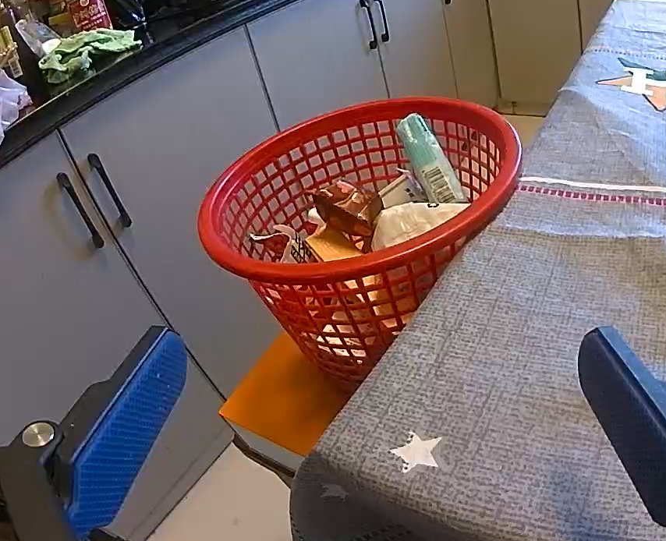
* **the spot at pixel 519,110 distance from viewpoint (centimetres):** 175.0
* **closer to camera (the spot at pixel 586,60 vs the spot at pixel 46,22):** spot at pixel 586,60
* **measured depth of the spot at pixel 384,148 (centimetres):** 37.9
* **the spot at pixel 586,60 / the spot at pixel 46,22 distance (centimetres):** 97.7
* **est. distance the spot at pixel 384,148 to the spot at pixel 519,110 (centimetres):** 163.5
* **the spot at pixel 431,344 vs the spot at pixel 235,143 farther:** spot at pixel 235,143
